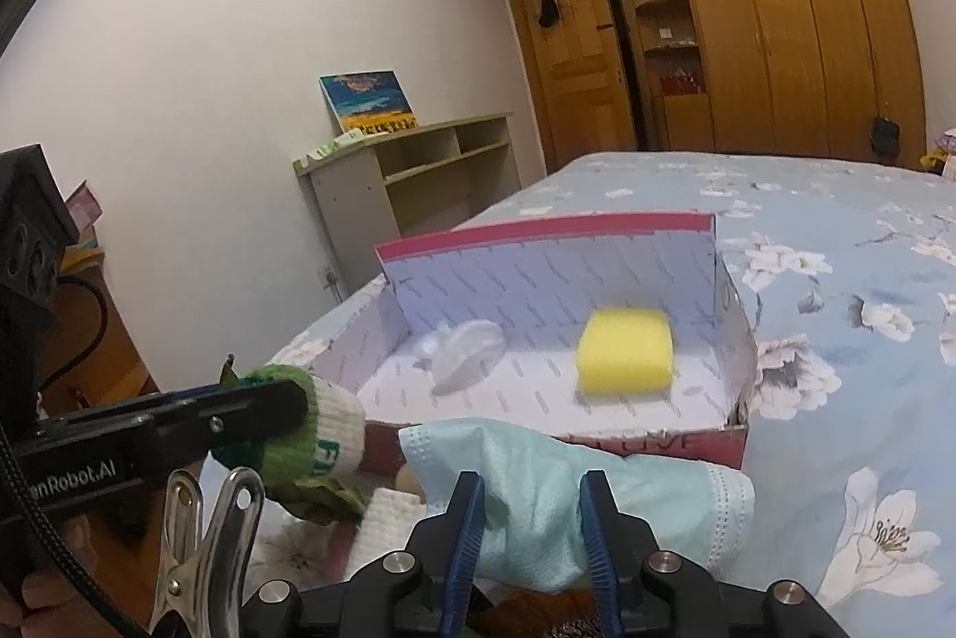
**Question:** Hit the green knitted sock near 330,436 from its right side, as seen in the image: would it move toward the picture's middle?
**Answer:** No

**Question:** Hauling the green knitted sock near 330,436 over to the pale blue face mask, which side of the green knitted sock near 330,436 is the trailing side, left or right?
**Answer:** Left

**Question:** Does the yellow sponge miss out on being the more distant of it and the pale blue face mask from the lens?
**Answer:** No

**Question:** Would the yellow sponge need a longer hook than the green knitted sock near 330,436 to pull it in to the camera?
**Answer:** Yes

